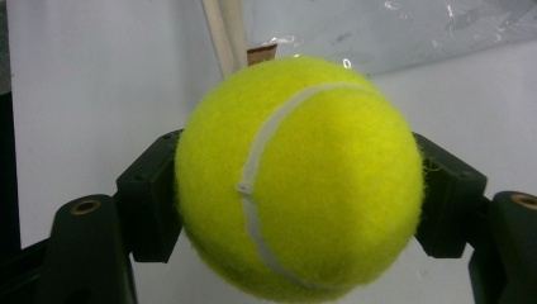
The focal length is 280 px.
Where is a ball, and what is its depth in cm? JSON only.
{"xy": [299, 174], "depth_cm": 6.1}
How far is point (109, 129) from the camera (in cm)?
19.3
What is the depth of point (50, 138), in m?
0.19
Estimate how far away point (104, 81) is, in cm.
20.0
